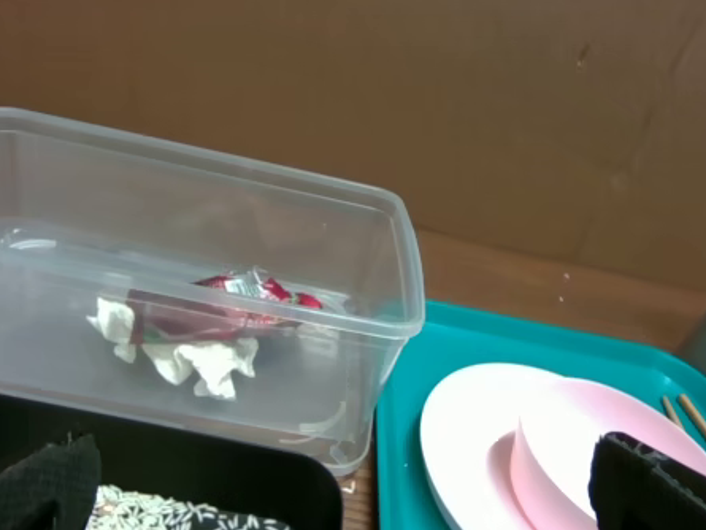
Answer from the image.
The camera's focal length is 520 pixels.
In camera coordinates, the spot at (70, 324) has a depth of 26.3 cm.
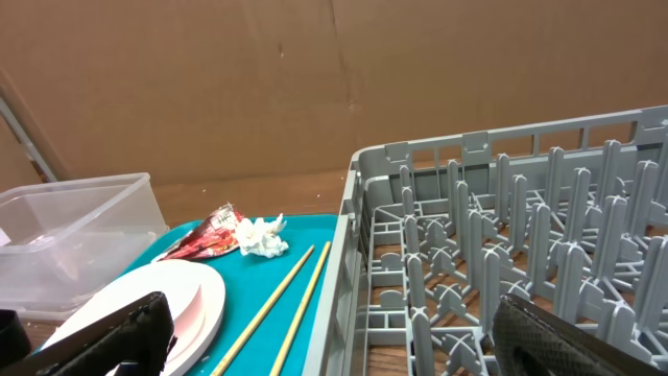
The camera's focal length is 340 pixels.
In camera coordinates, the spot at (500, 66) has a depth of 50.2 cm.
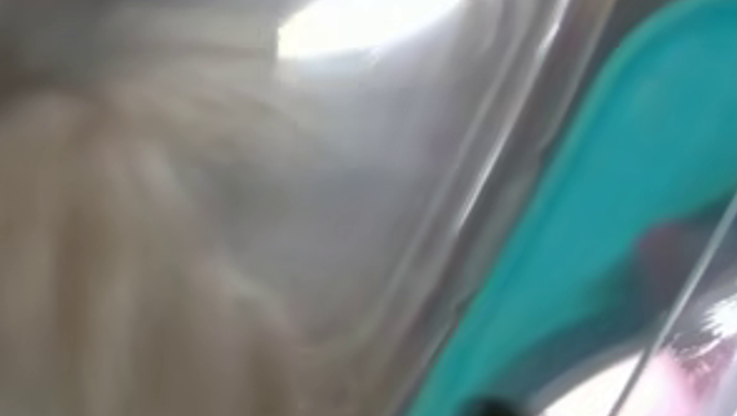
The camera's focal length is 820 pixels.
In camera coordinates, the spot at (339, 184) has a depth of 24.3 cm.
